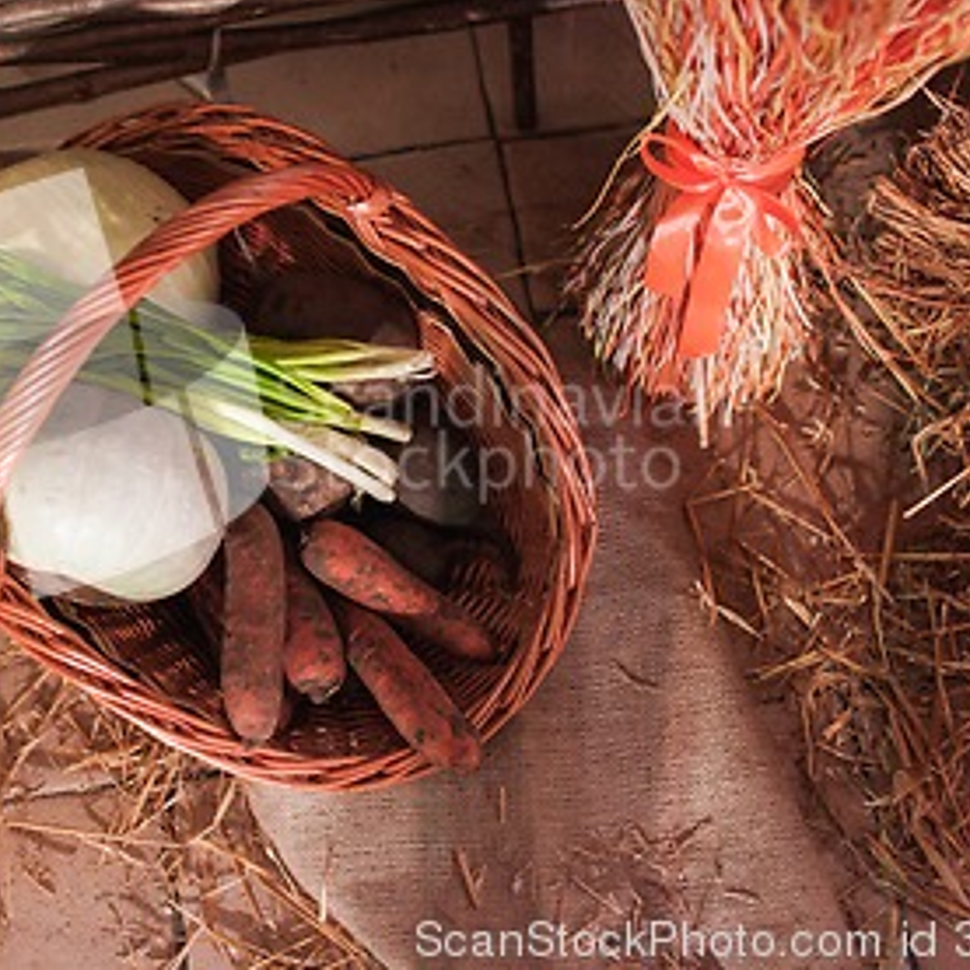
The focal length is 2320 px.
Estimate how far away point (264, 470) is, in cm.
157.0
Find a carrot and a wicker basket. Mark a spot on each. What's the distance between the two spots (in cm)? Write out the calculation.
Carrot: at (253, 625), depth ≈ 151.6 cm
Wicker basket: at (463, 351), depth ≈ 162.4 cm
Offset across the image ≈ 23.1 cm
Depth offset = 162.4 - 151.6 = 10.8 cm
Distance = sqrt(offset across the image^2 + depth offset^2) = sqrt(23.1^2 + 10.8^2) = 25.5 cm
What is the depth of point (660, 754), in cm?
161.8
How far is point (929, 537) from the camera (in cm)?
168.2
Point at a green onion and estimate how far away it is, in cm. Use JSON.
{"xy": [141, 362], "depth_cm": 155.6}
